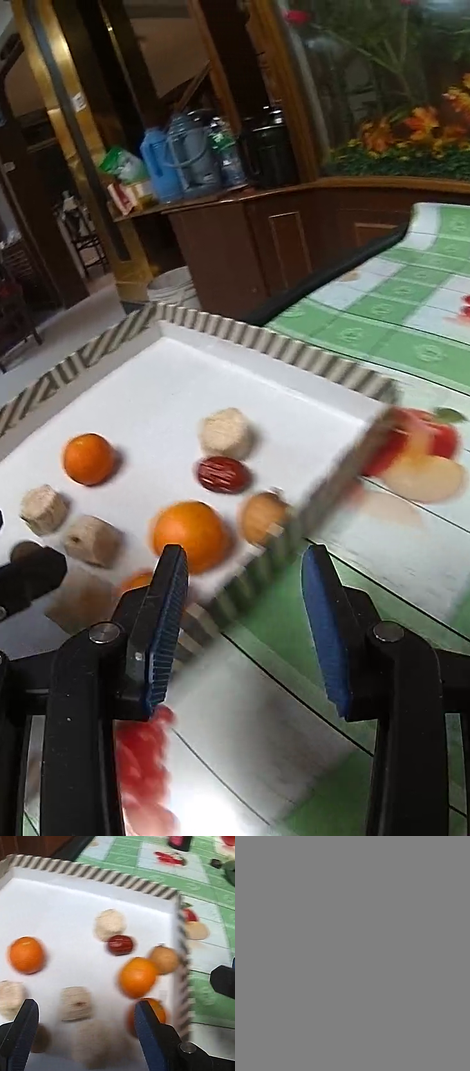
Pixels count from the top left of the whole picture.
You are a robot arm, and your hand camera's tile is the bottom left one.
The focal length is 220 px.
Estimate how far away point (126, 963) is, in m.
0.17
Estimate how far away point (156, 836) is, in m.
0.47
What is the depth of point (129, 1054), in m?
0.15
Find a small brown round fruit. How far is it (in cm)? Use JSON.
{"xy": [41, 1038], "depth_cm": 15.3}
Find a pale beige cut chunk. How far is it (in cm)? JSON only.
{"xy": [76, 1008], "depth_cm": 14.9}
